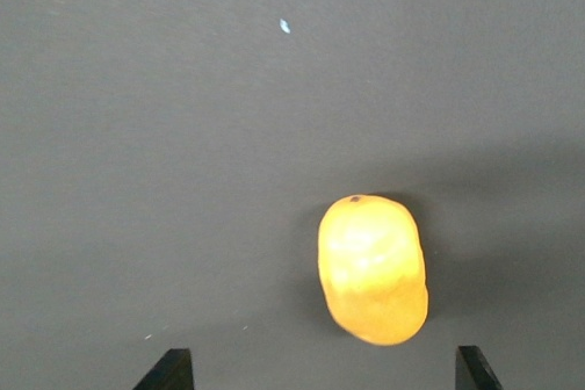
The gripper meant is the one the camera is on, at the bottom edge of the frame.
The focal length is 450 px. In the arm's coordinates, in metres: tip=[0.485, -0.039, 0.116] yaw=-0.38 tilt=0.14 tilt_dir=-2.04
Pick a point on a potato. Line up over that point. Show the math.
Potato: pixel (372, 268)
Where the gripper would land: (336, 289)
Error right in the image ~ 0.019 m
Error up in the image ~ 0.014 m
Image right, in the arm's axes = (cos(yaw), sin(yaw)) = (cos(-0.38), sin(-0.38)) = (0.929, -0.371)
Image up, in the arm's axes = (-sin(yaw), cos(yaw)) = (0.371, 0.929)
Move = error right * image right + error up * image up = 0.019 * (0.929, -0.371) + 0.014 * (0.371, 0.929) = (0.023, 0.006) m
Target = tip + move = (0.485, -0.039) + (0.023, 0.006) = (0.508, -0.033) m
Distance to move = sqrt(0.023**2 + 0.006**2) = 0.024 m
Lined up before moving (within 0.02 m)? 0.024 >= 0.02, so no
